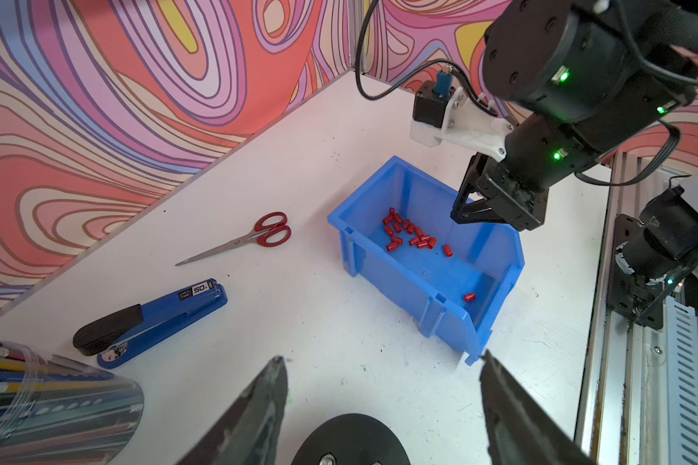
Fingers up or down in cam image for the pencil cup near (55, 411) = Down
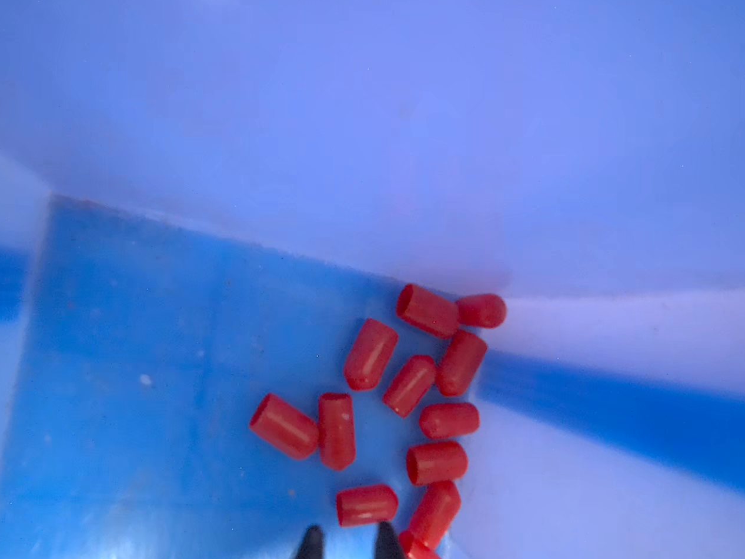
Fingers up or down in cam image for the bin near (76, 312) = Up
